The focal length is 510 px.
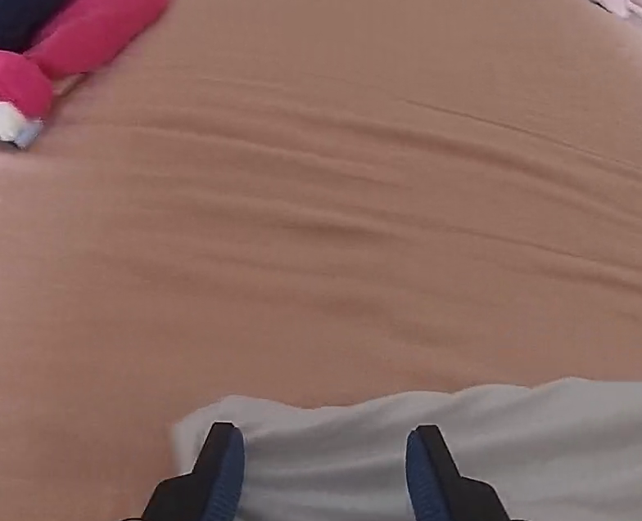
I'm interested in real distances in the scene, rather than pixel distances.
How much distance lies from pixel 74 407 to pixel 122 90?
17.4 cm

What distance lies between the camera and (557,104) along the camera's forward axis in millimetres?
332

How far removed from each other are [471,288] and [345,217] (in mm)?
60

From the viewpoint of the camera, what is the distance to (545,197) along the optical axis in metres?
0.251

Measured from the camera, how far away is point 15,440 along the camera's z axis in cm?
12.5

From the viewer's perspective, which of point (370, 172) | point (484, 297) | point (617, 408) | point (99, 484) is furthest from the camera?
point (370, 172)

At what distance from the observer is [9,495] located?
114 mm

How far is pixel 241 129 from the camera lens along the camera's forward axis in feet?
0.773

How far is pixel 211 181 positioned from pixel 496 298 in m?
0.129

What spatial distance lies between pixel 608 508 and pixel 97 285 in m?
0.192

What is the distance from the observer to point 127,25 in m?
0.262

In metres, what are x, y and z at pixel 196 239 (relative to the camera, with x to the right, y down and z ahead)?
(-0.047, -0.008, 0.188)

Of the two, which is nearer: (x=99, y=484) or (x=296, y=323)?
(x=99, y=484)

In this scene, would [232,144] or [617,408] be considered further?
[232,144]

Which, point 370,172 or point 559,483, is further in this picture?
point 370,172

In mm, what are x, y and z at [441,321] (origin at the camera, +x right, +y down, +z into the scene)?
(46, 23, 186)

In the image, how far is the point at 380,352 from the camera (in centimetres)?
17.2

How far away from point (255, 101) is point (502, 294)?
0.156 m

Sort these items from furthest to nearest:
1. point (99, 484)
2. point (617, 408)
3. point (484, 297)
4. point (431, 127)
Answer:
point (431, 127)
point (484, 297)
point (617, 408)
point (99, 484)

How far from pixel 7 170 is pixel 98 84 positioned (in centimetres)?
7.7

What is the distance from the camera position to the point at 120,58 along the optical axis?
0.263 meters

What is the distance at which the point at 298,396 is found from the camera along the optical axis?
15.5 centimetres

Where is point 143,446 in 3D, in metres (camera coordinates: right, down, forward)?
(-0.052, 0.054, 0.134)
